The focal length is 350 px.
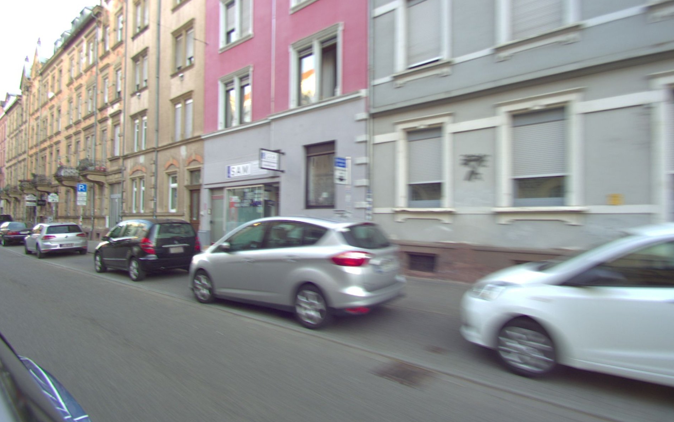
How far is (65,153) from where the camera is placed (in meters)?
29.6

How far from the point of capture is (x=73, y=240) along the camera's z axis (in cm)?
1535

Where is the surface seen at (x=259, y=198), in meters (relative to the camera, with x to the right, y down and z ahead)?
(-2.91, -0.46, 13.25)

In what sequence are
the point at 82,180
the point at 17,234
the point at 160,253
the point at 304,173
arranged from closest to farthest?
the point at 160,253 < the point at 304,173 < the point at 17,234 < the point at 82,180

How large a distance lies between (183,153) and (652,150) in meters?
16.8

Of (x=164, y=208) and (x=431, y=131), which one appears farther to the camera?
(x=164, y=208)

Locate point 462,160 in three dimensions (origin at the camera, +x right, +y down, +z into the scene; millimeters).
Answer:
(2981, -1162, 8468)

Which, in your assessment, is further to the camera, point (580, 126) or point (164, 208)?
point (164, 208)

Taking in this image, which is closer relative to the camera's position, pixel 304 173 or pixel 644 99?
pixel 644 99

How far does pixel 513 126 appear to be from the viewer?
7.94 metres

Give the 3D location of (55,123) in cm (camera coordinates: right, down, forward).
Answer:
(-2570, -775, 3197)

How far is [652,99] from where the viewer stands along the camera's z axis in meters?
6.37

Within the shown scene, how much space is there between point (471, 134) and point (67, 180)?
2952 cm

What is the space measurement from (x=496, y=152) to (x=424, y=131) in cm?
196

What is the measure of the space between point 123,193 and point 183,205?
701cm

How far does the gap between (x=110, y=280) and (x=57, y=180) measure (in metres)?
23.4

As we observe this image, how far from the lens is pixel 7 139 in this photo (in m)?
47.0

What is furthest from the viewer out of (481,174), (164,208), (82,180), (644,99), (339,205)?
(82,180)

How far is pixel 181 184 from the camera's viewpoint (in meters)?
17.0

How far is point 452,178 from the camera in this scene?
28.1 feet

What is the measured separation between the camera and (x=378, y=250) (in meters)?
5.11

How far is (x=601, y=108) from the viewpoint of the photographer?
680 centimetres

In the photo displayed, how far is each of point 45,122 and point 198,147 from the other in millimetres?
29343
